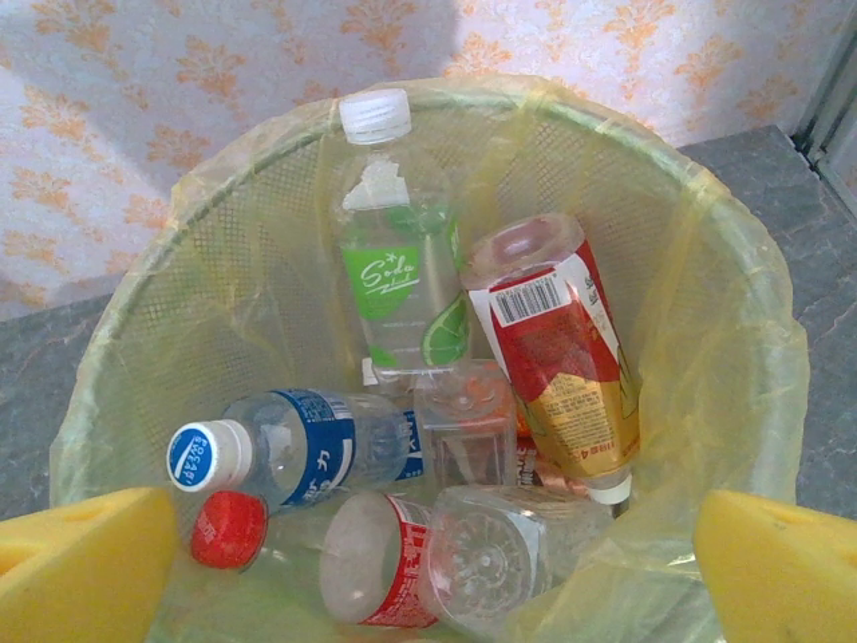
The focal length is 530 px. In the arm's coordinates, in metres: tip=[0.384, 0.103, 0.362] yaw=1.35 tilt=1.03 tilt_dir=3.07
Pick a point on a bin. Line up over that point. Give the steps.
Bin: at (147, 308)
Spot straight below the gripper: (517, 584)
Gap right in the picture: about -0.151 m
Gap up in the picture: about 0.108 m
Picture right, in the arm's axes = (cos(yaw), sin(yaw)) = (cos(1.35), sin(1.35)) = (0.219, 0.976)
Picture up, in the arm's axes = (-sin(yaw), cos(yaw)) = (-0.976, 0.219)
Move = gap right * picture right + gap up * picture up = -0.151 * (0.219, 0.976) + 0.108 * (-0.976, 0.219) = (-0.138, -0.124) m
New position = tip + move = (0.384, 0.103) + (-0.138, -0.124) = (0.246, -0.021) m
Distance to move = sqrt((-0.138)^2 + (-0.124)^2) = 0.186 m
Lined up already (within 0.02 m)? 0.186 >= 0.02, so no
